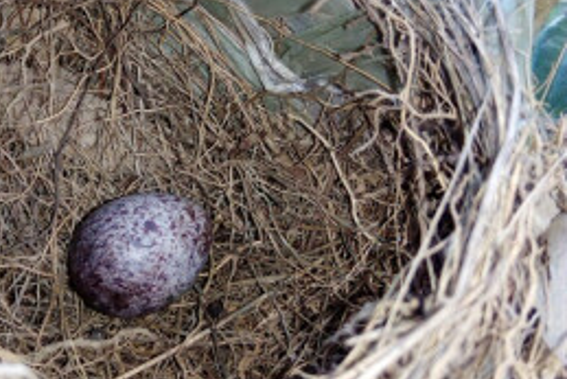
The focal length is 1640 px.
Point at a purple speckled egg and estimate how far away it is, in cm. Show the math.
Location: (139, 253)
Opposite edges: (73, 285), (209, 220)
Span in the image = √((209 - 73)² + (285 - 220)²) = 151 px
Physical span ≈ 2.4 cm
Depth = focal length · physical span / span in the image = 1640 · 2.4 / 151 = 26.1 cm
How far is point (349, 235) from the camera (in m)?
0.262
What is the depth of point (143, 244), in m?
0.262
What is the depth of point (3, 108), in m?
0.275
